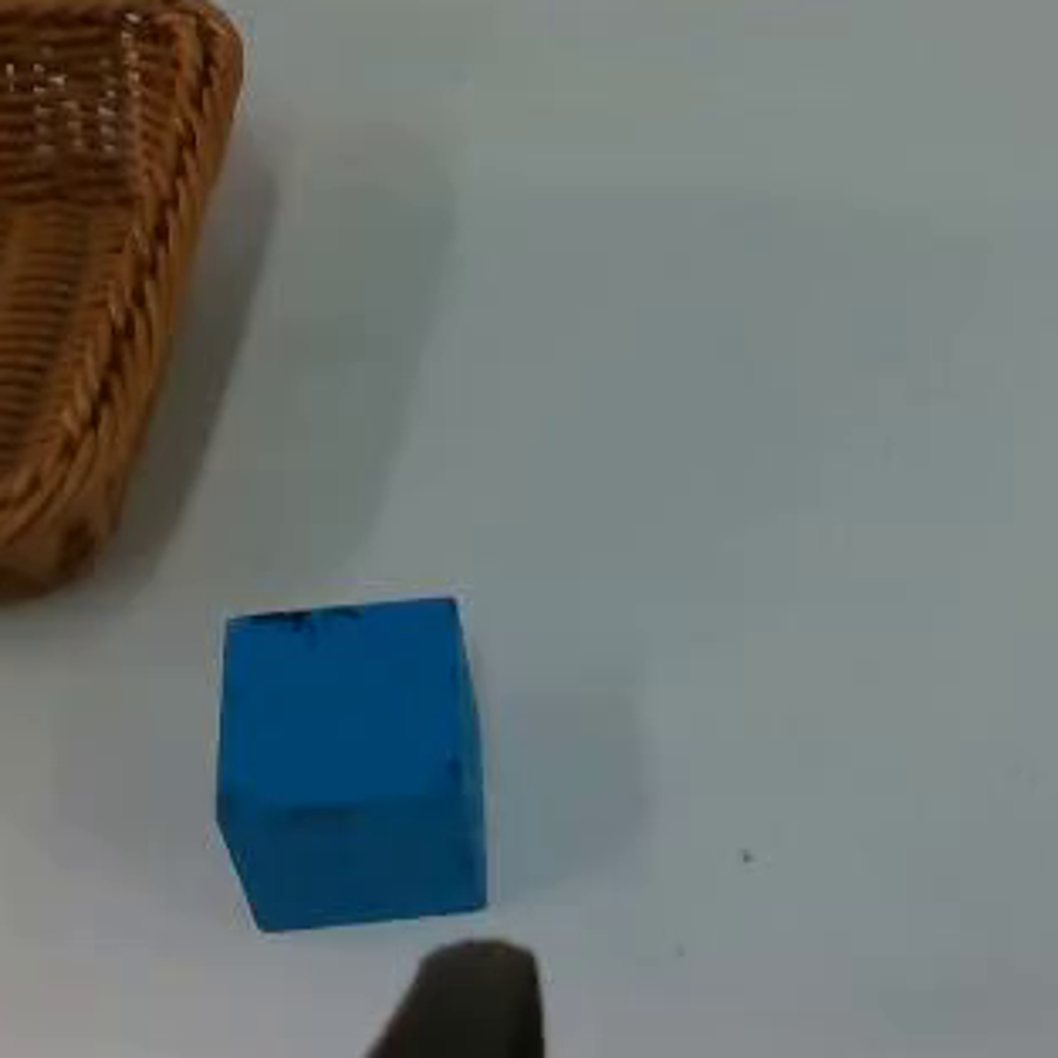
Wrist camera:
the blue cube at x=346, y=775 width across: 5.1 cm
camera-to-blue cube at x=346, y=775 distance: 40.1 cm
